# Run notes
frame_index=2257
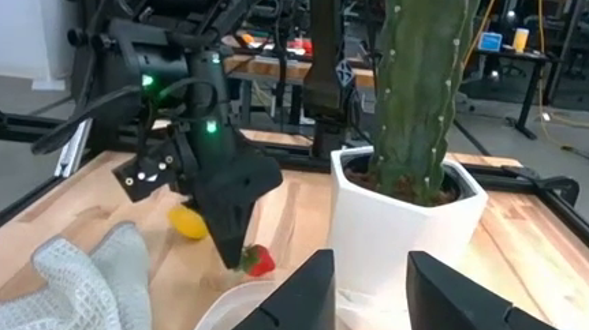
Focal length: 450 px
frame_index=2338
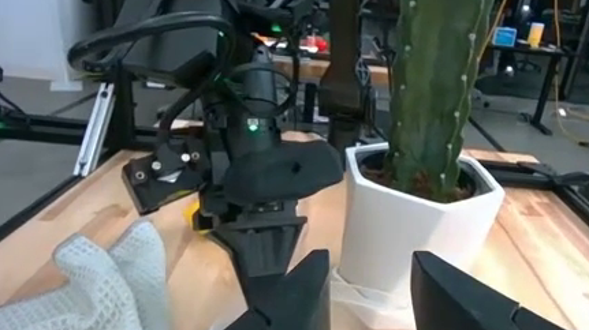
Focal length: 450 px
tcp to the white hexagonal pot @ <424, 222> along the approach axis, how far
Approx. 0.228 metres.
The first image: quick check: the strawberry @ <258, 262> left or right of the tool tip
Left.
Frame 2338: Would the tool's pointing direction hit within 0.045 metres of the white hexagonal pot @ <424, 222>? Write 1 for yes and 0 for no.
0
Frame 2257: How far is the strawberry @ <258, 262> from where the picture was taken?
Approx. 0.446 metres.
